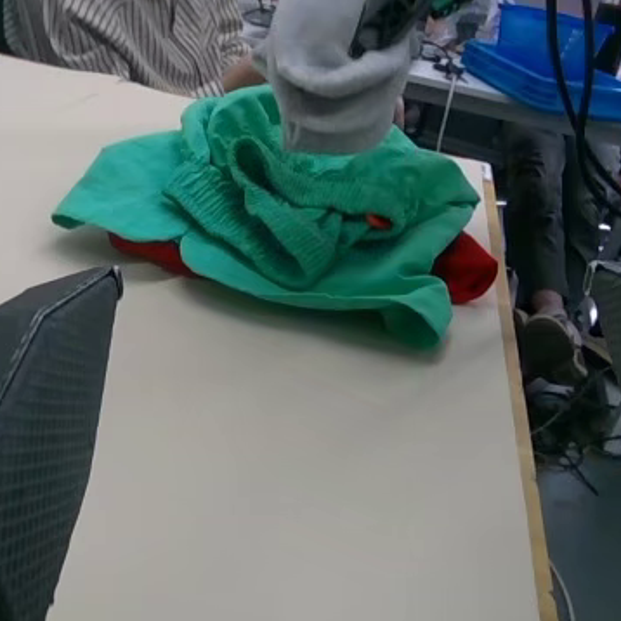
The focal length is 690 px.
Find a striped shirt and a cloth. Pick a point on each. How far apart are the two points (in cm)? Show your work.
Striped shirt: at (89, 7), depth ~ 91.1 cm
Cloth: at (266, 219), depth ~ 38.5 cm
Offset in the image plane ~ 38.3 cm
Depth offset = 91.1 - 38.5 = 52.6 cm
Distance = sqrt(offset in the image plane**2 + depth offset**2) = sqrt(38.3**2 + 52.6**2) = 65.1 cm
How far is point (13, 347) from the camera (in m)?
0.07
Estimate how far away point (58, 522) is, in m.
0.07
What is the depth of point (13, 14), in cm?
94.1
